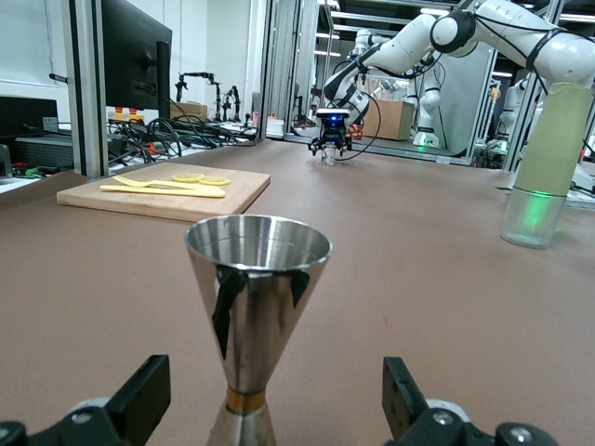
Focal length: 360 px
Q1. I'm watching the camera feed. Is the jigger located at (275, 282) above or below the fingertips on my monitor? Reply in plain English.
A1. In the picture, the jigger located at (275, 282) is above the fingertips.

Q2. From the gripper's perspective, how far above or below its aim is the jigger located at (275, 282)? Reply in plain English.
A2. Estimate: 5cm up.

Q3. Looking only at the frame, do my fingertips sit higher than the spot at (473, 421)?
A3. Yes.

